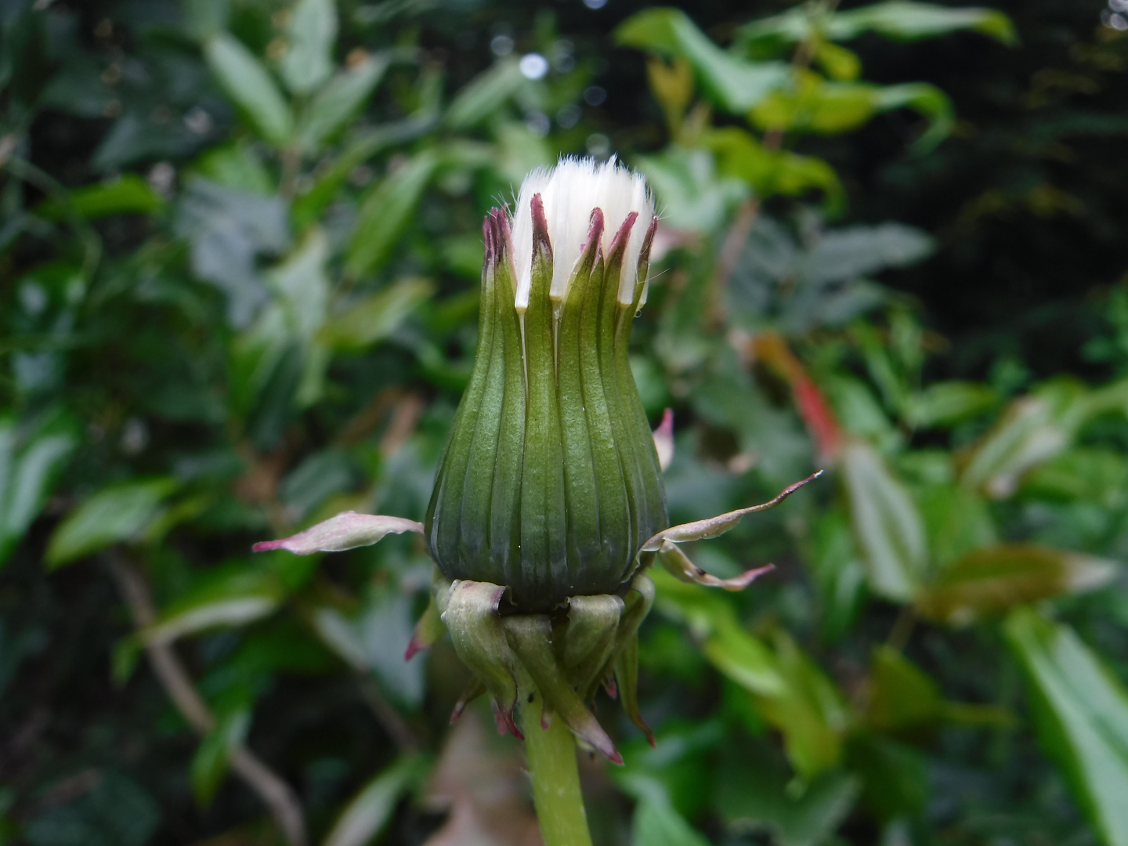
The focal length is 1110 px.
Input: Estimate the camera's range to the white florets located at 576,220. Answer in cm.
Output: 5.4 cm
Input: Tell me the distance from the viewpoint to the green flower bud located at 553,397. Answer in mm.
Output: 53 mm
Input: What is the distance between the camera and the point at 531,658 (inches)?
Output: 2.1 in
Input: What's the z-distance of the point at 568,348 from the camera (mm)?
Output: 53 mm
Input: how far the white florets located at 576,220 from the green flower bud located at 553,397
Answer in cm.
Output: 0.9 cm
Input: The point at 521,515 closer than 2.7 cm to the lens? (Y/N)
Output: N
